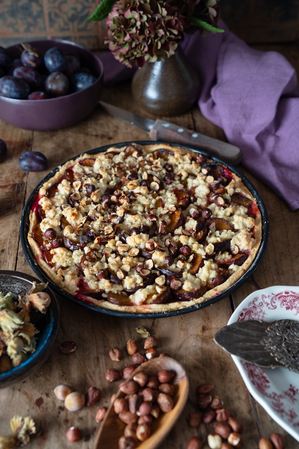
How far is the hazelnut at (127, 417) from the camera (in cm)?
73.3
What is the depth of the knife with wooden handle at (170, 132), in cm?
100.2
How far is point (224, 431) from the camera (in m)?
0.742
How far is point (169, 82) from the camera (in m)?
1.073
